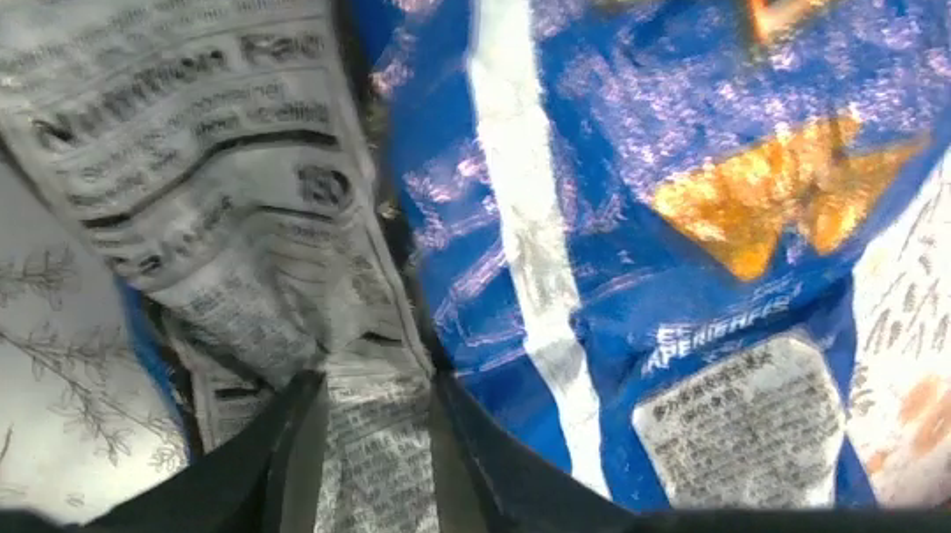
Question: How far is the fingertip position from the blue pack?
Answer: 0.083 metres.

